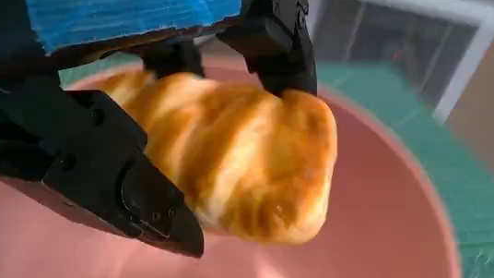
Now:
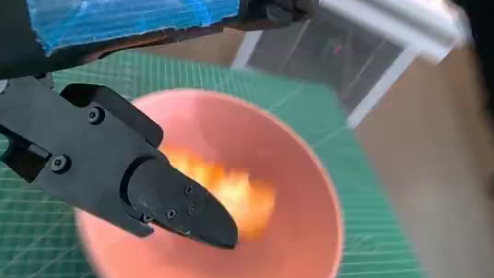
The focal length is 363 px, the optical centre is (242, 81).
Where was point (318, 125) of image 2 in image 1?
[381, 109]
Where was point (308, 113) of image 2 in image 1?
[364, 97]
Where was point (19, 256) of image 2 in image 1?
out of view
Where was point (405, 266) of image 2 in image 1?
out of view
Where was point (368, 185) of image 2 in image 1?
[472, 177]
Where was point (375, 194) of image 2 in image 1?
[488, 188]
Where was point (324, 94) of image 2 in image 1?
[383, 75]
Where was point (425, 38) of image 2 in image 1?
out of view
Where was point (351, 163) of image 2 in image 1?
[440, 151]
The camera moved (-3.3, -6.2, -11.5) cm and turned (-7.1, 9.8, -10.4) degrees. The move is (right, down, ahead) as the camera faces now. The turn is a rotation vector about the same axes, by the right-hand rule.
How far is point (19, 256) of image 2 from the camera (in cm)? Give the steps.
Same point in image 1: out of view, so can't triangulate
Depth by eye ≈ 27.0 cm
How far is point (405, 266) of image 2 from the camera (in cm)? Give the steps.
Same point in image 1: out of view, so can't triangulate
Depth by eye ≈ 40.1 cm
